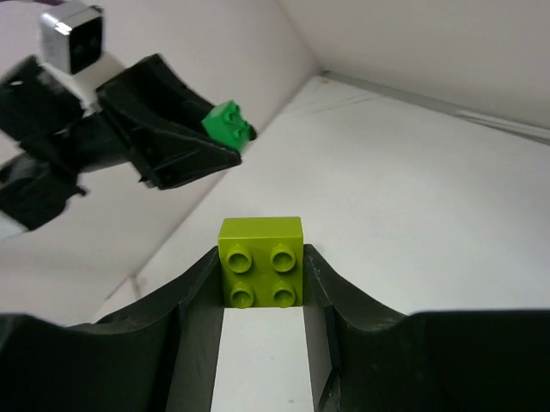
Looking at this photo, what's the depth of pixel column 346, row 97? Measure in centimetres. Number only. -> 73.5
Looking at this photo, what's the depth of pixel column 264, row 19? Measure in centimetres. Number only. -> 73.9
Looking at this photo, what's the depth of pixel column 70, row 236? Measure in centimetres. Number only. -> 76.3
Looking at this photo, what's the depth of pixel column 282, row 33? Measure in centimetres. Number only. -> 77.2
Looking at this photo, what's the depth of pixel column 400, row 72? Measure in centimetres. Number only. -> 62.3
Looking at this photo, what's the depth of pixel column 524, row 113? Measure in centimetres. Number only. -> 48.0
